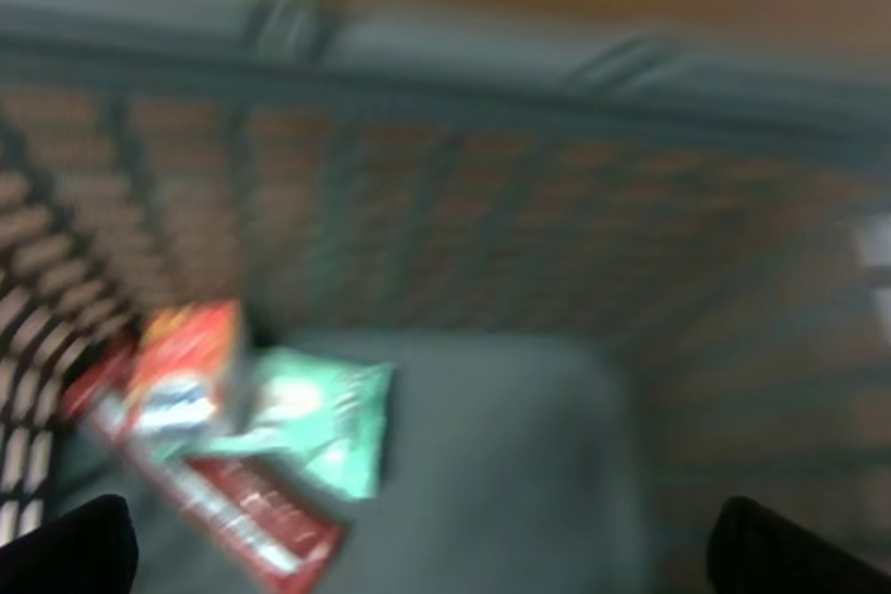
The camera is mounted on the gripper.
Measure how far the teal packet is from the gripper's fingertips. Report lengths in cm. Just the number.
26.3
